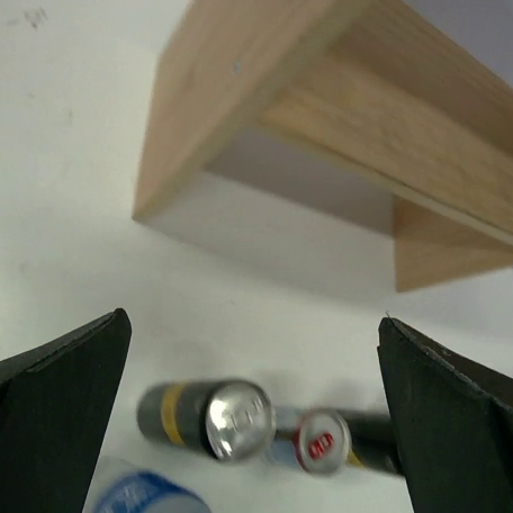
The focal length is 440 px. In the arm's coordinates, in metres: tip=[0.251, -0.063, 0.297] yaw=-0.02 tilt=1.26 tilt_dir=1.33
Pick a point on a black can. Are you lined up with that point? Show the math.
Black can: at (222, 421)
Going straight down, the gripper lands at: (73, 374)
Error right in the picture ~ 0.070 m
Error up in the picture ~ -0.035 m
Picture right, in the arm's axes = (cos(yaw), sin(yaw)) = (cos(-0.02), sin(-0.02)) = (1.000, -0.020)
Picture up, in the arm's axes = (-sin(yaw), cos(yaw)) = (0.020, 1.000)
Move = error right * picture right + error up * picture up = 0.070 * (1.000, -0.020) + (-0.035) * (0.020, 1.000) = (0.069, -0.036) m
New position = tip + move = (0.251, -0.063) + (0.069, -0.036) = (0.320, -0.099) m
Length of the move = sqrt(0.069**2 + (-0.036)**2) = 0.078 m
Lined up (within 0.02 m)? 0.078 >= 0.02, so no
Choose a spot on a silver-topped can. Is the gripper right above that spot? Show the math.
Silver-topped can: at (312, 441)
Going straight down, the gripper lands at: (73, 374)
Error right in the picture ~ 0.157 m
Error up in the picture ~ -0.049 m
Picture right, in the arm's axes = (cos(yaw), sin(yaw)) = (cos(-0.02), sin(-0.02)) = (1.000, -0.020)
Picture up, in the arm's axes = (-sin(yaw), cos(yaw)) = (0.020, 1.000)
Move = error right * picture right + error up * picture up = 0.157 * (1.000, -0.020) + (-0.049) * (0.020, 1.000) = (0.156, -0.052) m
New position = tip + move = (0.251, -0.063) + (0.156, -0.052) = (0.407, -0.115) m
Length of the move = sqrt(0.156**2 + (-0.052)**2) = 0.164 m
Lined up (within 0.02 m)? 0.164 >= 0.02, so no
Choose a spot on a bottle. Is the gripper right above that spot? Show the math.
Bottle: at (132, 503)
Going straight down, the gripper lands at: (73, 374)
Error right in the picture ~ 0.016 m
Error up in the picture ~ -0.080 m
Picture right, in the arm's axes = (cos(yaw), sin(yaw)) = (cos(-0.02), sin(-0.02)) = (1.000, -0.020)
Picture up, in the arm's axes = (-sin(yaw), cos(yaw)) = (0.020, 1.000)
Move = error right * picture right + error up * picture up = 0.016 * (1.000, -0.020) + (-0.080) * (0.020, 1.000) = (0.014, -0.080) m
New position = tip + move = (0.251, -0.063) + (0.014, -0.080) = (0.265, -0.143) m
Length of the move = sqrt(0.014**2 + (-0.080)**2) = 0.081 m
Lined up (within 0.02 m)? 0.081 >= 0.02, so no
